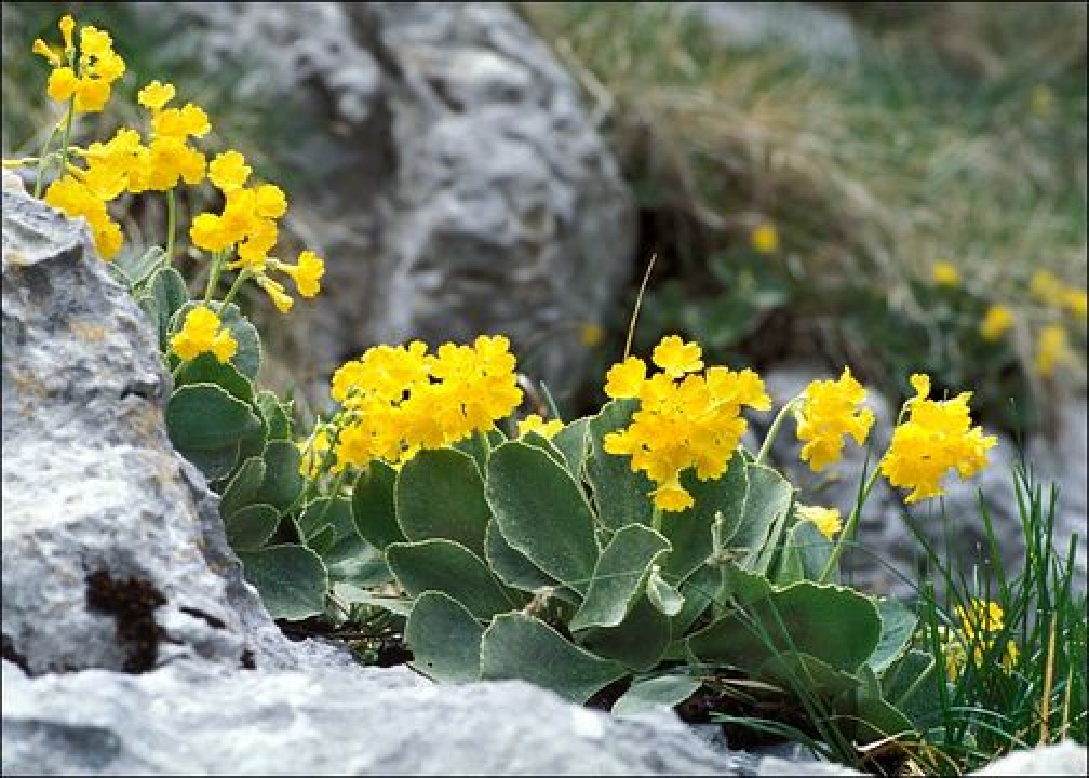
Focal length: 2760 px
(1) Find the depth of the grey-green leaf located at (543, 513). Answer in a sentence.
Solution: It's 37.3 inches away.
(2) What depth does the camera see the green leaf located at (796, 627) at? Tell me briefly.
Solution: Around 36.2 inches.
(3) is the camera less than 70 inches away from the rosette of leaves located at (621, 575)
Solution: yes
